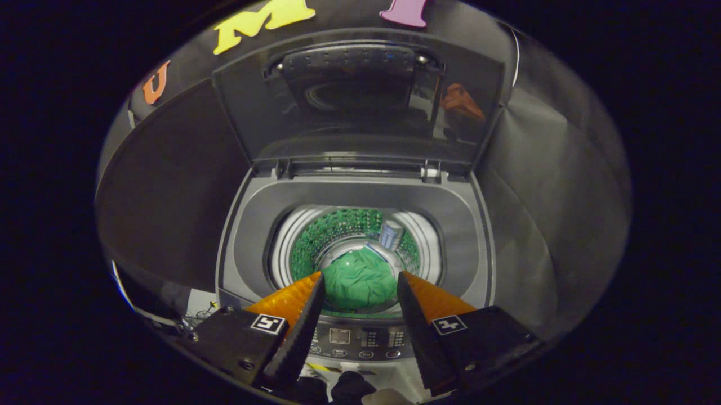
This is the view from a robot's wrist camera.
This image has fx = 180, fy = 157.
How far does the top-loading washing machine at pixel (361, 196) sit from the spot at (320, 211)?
6.7 cm
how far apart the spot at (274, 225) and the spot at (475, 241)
27.8 cm
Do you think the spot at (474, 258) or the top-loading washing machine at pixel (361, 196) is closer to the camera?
the spot at (474, 258)
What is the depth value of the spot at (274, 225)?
25.8 cm
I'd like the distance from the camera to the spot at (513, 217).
40.0 cm
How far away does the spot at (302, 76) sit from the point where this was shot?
13.3 cm
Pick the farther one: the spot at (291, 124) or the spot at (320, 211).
the spot at (320, 211)
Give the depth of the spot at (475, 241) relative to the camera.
18.8 cm
